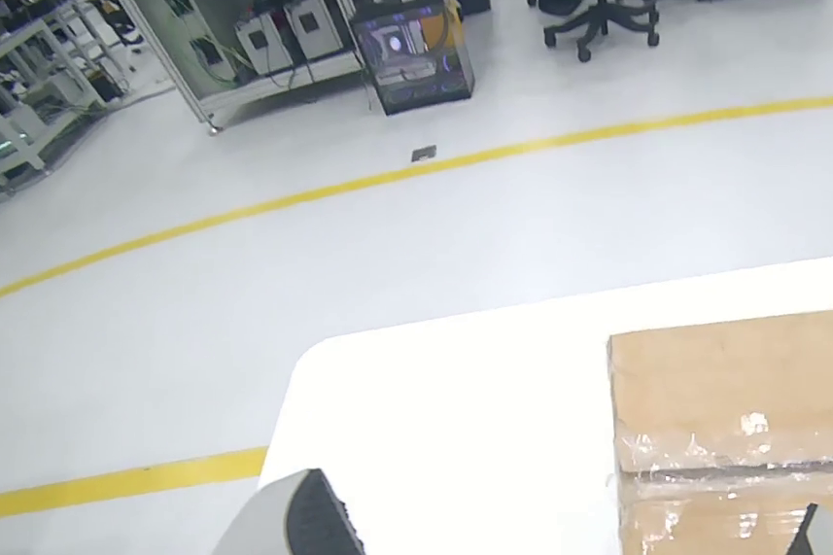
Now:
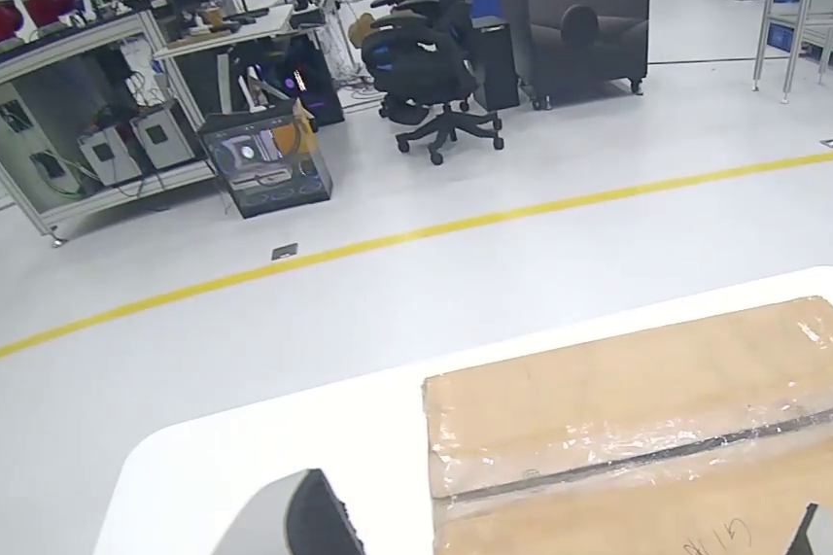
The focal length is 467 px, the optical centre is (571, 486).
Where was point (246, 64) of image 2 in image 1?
out of view
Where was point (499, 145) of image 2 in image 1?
[653, 41]
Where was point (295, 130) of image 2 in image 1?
[443, 21]
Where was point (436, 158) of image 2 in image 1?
[584, 55]
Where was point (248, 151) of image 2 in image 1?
[395, 42]
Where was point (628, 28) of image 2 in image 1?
out of view
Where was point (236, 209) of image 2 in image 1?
[380, 105]
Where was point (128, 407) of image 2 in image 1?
[278, 302]
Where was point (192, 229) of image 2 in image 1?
[339, 125]
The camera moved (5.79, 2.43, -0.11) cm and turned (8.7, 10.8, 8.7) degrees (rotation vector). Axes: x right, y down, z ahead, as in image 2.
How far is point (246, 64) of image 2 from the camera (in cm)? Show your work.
In image 1: out of view, so can't triangulate
Depth ≈ 218.1 cm
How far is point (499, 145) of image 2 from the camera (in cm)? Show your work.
In image 1: (653, 41)
Lens distortion: too large to triangulate
Depth ≈ 252.5 cm
